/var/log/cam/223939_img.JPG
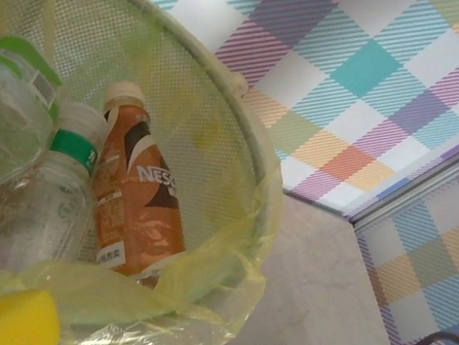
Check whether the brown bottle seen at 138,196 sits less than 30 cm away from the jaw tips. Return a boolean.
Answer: true
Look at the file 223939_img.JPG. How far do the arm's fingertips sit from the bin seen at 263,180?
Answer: Distance from the fingertips to the bin seen at 263,180: 19.6 cm.
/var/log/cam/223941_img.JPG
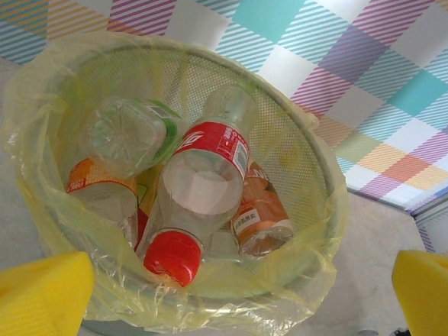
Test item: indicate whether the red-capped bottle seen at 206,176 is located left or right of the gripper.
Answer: Aligning the TCP with the red-capped bottle seen at 206,176 requires a shift to the left.
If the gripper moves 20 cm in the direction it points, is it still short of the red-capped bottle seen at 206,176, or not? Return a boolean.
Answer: false
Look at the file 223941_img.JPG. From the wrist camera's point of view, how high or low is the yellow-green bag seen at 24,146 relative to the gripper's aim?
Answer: Viewed through the wrist-mounted camera, the yellow-green bag seen at 24,146 is displaced vertically from the gripper's boresight by 0.2 cm up.
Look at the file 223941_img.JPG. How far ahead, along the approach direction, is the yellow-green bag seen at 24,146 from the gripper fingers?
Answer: Moving straight along its axis, the tool tip reaches the level of the yellow-green bag seen at 24,146 after 8.6 cm.
